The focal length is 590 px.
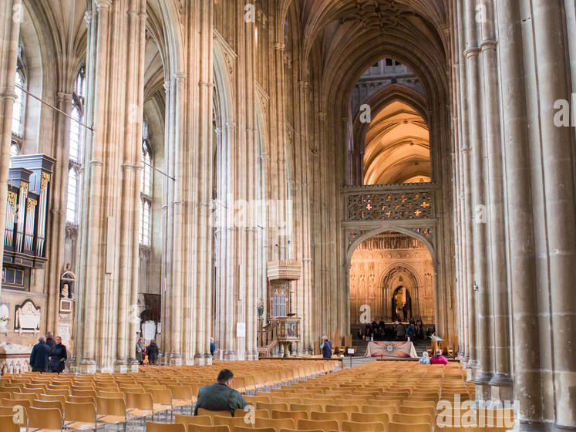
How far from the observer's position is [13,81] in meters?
11.5

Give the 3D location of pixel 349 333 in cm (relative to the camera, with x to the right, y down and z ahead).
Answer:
(390, 754, 3792)

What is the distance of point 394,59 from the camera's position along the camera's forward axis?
40874mm

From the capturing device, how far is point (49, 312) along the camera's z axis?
857 inches

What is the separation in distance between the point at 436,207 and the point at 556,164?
32.3m

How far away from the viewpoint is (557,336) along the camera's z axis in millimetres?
3994

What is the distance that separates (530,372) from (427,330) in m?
38.0

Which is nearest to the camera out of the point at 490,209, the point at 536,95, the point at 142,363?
the point at 536,95

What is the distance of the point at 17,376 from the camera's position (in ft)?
37.2

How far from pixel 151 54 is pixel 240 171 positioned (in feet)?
25.7

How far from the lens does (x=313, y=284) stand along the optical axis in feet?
114

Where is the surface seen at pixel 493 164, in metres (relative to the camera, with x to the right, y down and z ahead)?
(2.75, -0.68, 8.28)

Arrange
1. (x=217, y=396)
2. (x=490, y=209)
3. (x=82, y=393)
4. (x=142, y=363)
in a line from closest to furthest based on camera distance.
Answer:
(x=217, y=396), (x=82, y=393), (x=490, y=209), (x=142, y=363)

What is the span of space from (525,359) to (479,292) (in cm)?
684

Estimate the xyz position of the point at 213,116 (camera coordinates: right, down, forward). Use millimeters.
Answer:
(-3463, -4560, 27701)

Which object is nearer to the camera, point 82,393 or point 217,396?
point 217,396

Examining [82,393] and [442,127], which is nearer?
[82,393]

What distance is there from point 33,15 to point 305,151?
1629cm

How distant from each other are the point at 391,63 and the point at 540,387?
41.5 meters

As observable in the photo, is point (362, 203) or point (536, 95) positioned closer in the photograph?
point (536, 95)

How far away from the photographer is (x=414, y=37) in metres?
38.9

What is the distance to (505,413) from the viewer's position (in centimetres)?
759

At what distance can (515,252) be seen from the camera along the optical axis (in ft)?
14.8
